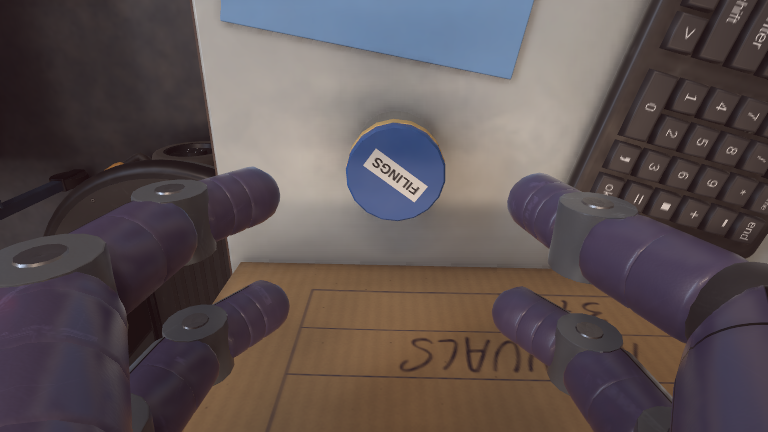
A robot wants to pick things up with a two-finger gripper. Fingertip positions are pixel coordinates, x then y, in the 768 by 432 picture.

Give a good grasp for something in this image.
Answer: [[334, 160], [457, 159]]

